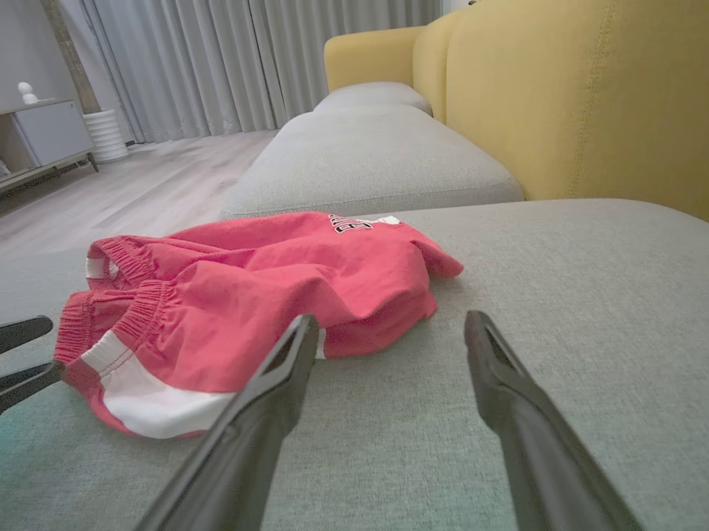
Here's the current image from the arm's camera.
Am I right that pixel x=9, y=21 is closer to the camera than pixel x=654, y=209, or not? True or false?
False
Estimate how far pixel x=427, y=48 lies from pixel x=9, y=21 in the physical scene. Use millimeters.
About 2807 millimeters, straight-line.
Estimate the distance from the camera to pixel x=427, y=48. Use millimeters.
It's about 1846 millimeters away.
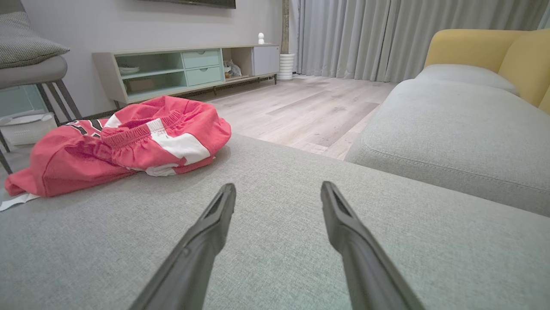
Am I right that pixel x=370, y=171 is closer to the camera than pixel x=201, y=276, or not? True or false?
False
Estimate how far pixel x=247, y=84 lies from pixel x=444, y=56 in the physical scene. Use millimeters.
About 2270 millimeters, straight-line.
Estimate the distance from the camera to pixel x=314, y=216. Use millimeters.
It's about 221 millimeters away.
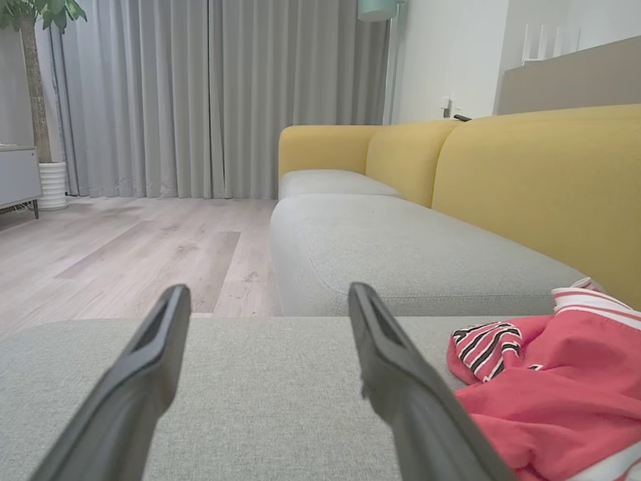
Am I right that pixel x=73, y=63 is closer to the camera than pixel x=192, y=230, or not? True or false?
False
Estimate how far pixel x=86, y=277 lies from pixel x=73, y=63 in the physical scene. Use millimeters.
About 2716 millimeters, straight-line.
Estimate the distance from the camera to pixel x=628, y=79. Use millimeters.
It's about 1242 millimeters away.
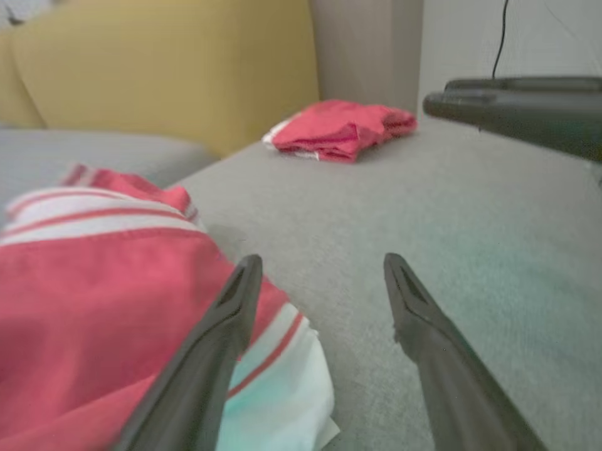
Am I right that pixel x=63, y=158 is closer to the camera than pixel x=569, y=398, or not? True or false?
False
Estimate how far pixel x=384, y=329 lies from pixel x=491, y=314 in the physical scene. Use millimeters.
About 63 millimeters, straight-line.
Estimate the distance from the camera to pixel x=421, y=236. Use millimeters.
It's about 231 millimeters away.
